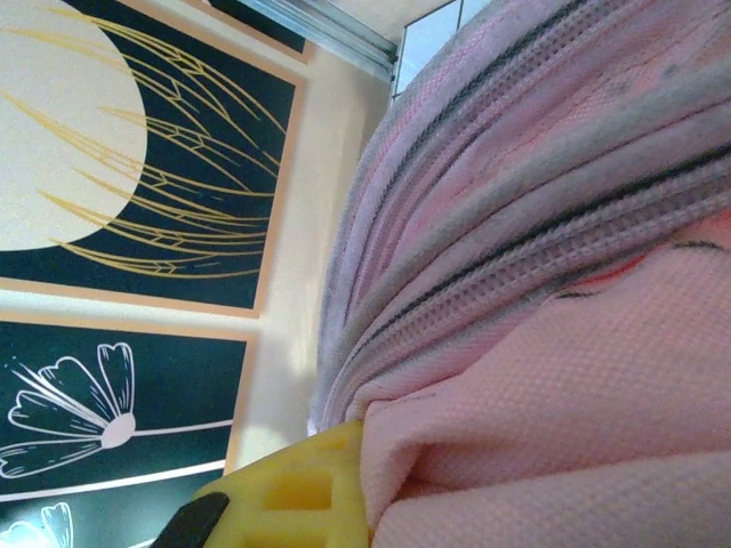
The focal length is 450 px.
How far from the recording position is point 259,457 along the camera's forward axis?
617 mm

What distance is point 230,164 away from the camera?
0.563 metres

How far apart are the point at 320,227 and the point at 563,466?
60.4 centimetres

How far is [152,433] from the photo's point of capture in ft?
1.746

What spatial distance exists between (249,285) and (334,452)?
535 mm

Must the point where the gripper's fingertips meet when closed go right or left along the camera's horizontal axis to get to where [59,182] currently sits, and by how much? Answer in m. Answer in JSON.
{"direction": "left", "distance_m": 0.317}

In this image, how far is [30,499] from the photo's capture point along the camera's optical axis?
464 millimetres

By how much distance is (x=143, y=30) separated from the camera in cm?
49.3

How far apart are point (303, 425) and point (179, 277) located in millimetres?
276

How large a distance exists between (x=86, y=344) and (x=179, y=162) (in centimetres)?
22.8

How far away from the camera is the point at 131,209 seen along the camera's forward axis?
1.644 feet

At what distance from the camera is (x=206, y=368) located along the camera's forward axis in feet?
1.855

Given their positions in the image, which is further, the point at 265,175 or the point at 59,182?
the point at 265,175

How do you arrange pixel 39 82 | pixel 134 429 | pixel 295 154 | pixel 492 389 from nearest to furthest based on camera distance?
pixel 492 389 < pixel 39 82 < pixel 134 429 < pixel 295 154

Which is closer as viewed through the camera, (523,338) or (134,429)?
(523,338)

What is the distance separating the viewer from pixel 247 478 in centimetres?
6.8

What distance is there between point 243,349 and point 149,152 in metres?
0.265

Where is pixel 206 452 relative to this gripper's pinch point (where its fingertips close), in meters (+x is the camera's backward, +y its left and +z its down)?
(-0.479, 0.205, 0.187)

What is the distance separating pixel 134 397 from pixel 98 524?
0.475 ft

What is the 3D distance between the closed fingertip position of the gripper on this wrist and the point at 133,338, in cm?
49.8

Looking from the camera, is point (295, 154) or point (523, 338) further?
point (295, 154)

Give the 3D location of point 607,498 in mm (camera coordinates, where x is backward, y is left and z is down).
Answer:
(-49, -27, 24)

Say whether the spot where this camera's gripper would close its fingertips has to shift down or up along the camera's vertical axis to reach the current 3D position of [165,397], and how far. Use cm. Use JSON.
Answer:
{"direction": "down", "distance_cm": 10.8}

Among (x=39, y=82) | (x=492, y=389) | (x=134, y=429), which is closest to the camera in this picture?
(x=492, y=389)

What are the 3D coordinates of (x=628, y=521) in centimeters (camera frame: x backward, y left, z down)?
(-4.7, -2.8, 2.6)

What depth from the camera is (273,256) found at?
60.7 cm

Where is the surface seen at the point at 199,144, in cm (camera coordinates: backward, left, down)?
(-53.9, 19.9, -16.1)
